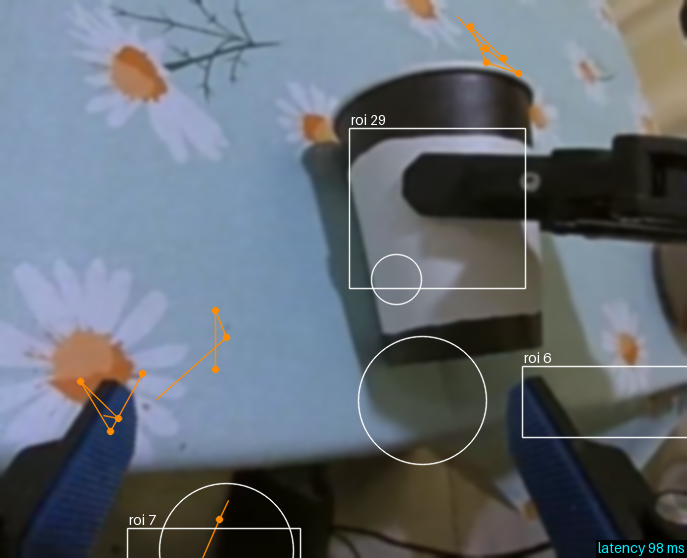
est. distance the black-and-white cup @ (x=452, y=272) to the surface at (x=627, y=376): 212 mm.
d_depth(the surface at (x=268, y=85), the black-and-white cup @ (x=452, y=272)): 41 mm.
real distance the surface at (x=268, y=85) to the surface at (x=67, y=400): 139 mm.
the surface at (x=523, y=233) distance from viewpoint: 184 mm.
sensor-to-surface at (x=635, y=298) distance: 361 mm.
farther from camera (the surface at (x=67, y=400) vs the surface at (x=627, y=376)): The surface at (x=627, y=376).
